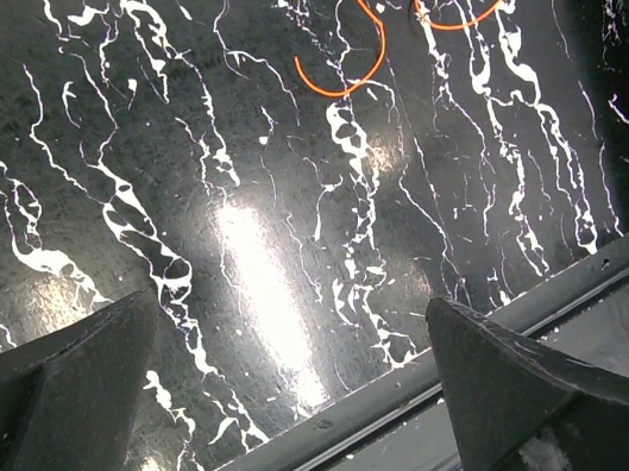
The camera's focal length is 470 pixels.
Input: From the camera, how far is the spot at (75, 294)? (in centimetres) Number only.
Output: 28.2
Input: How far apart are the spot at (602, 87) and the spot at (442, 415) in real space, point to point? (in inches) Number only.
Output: 12.7
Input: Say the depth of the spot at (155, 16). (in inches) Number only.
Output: 11.7
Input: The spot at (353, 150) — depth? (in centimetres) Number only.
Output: 34.3
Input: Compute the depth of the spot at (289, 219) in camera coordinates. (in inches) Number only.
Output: 12.9
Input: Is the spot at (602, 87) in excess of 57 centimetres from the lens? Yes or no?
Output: No.
